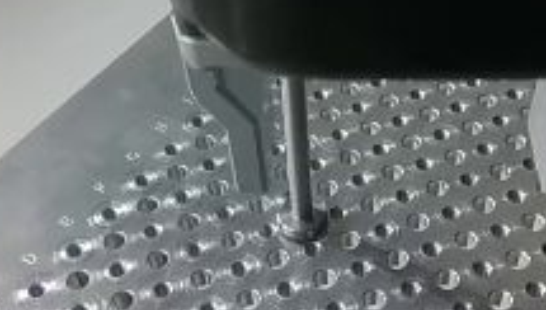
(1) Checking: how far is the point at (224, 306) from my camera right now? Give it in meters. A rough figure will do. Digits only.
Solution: 0.28
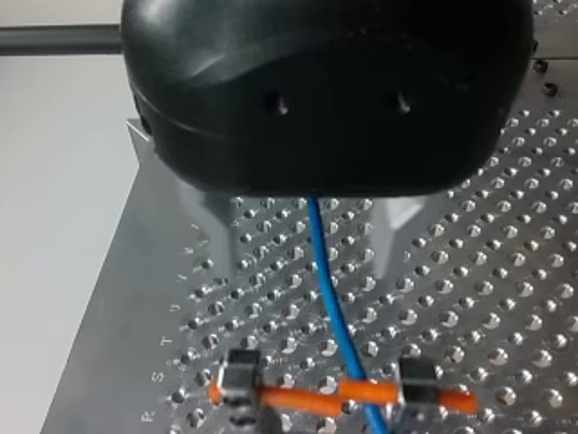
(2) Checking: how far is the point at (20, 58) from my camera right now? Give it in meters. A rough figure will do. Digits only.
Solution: 1.79
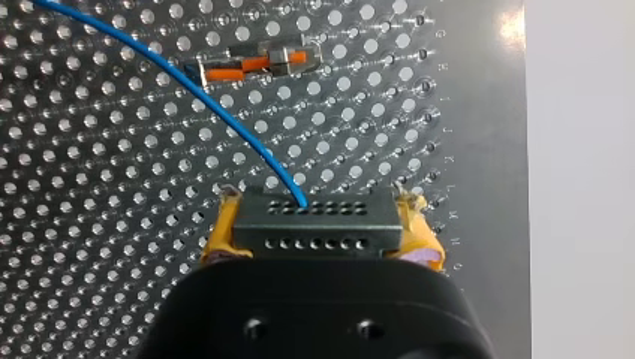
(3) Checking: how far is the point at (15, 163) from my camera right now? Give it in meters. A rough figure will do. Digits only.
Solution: 0.33
